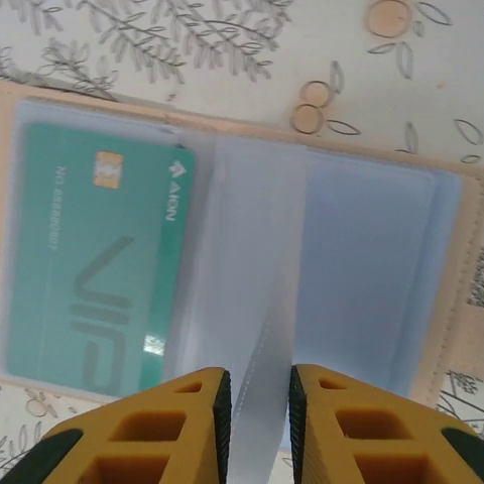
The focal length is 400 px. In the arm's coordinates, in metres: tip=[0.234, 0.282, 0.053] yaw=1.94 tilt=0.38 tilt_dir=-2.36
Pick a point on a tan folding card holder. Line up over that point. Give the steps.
Tan folding card holder: pixel (312, 173)
Going straight down, the gripper lands at: (277, 336)
Error right in the picture ≈ 0.010 m
Error up in the picture ≈ 0.051 m
Picture right, in the arm's axes = (cos(yaw), sin(yaw)) = (cos(1.94), sin(1.94)) = (-0.361, 0.933)
Picture up, in the arm's axes = (-sin(yaw), cos(yaw)) = (-0.933, -0.361)
Move = error right × picture right + error up × picture up = 0.010 × (-0.361, 0.933) + 0.051 × (-0.933, -0.361) = (-0.051, -0.009) m
New position = tip + move = (0.234, 0.282) + (-0.051, -0.009) = (0.183, 0.273) m
Distance to move = √((-0.051)² + (-0.009)²) = 0.052 m
Lined up to begin with (within 0.02 m)? 0.052 ≥ 0.02, so no
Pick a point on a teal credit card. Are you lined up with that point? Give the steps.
Teal credit card: pixel (103, 204)
Going straight down, the gripper lands at: (277, 336)
Error right in the picture ≈ -0.058 m
Error up in the picture ≈ 0.042 m
Picture right, in the arm's axes = (cos(yaw), sin(yaw)) = (cos(1.94), sin(1.94)) = (-0.361, 0.933)
Picture up, in the arm's axes = (-sin(yaw), cos(yaw)) = (-0.933, -0.361)
Move = error right × picture right + error up × picture up = -0.058 × (-0.361, 0.933) + 0.042 × (-0.933, -0.361) = (-0.018, -0.069) m
New position = tip + move = (0.234, 0.282) + (-0.018, -0.069) = (0.216, 0.213) m
Distance to move = √((-0.018)² + (-0.069)²) = 0.071 m
Lined up (within 0.02 m)? 0.071 ≥ 0.02, so no
